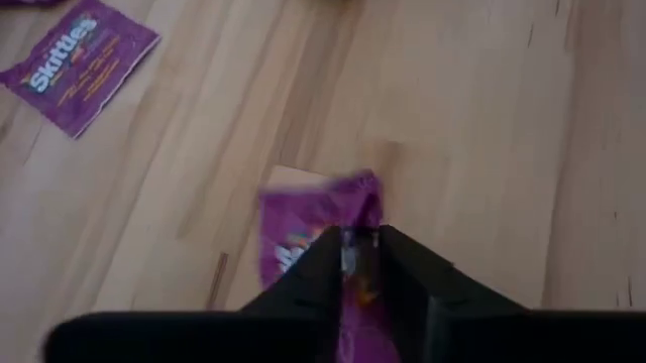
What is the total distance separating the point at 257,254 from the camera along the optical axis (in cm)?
16.1

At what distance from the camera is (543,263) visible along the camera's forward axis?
14.0cm

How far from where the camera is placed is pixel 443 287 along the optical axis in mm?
65

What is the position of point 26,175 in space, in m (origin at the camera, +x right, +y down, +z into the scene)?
(-0.182, -0.005, 0.197)

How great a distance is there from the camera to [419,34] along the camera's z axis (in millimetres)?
179

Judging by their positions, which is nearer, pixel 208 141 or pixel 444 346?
pixel 444 346

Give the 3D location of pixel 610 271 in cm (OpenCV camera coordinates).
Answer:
(11.9, 3.7, 13.5)

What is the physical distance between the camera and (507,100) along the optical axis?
162 millimetres

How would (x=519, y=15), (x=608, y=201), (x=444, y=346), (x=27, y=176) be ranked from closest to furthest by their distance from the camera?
(x=444, y=346) → (x=608, y=201) → (x=519, y=15) → (x=27, y=176)

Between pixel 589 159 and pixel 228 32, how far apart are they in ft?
0.676

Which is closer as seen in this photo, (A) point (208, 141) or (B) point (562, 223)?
(B) point (562, 223)

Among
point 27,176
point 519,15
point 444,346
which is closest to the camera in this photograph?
point 444,346

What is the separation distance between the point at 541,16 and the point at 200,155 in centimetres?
19.8

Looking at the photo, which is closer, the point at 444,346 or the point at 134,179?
the point at 444,346

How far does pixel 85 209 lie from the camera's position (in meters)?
0.184

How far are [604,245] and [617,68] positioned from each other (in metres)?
0.088

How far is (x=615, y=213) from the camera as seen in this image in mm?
141

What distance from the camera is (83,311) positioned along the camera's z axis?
0.168 m

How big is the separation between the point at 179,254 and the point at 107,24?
0.548ft

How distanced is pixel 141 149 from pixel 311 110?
10.2 centimetres

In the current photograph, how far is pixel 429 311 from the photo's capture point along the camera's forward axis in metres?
0.062

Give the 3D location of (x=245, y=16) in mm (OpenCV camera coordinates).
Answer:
(-50, -105, 203)

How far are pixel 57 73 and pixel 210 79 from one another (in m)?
0.107
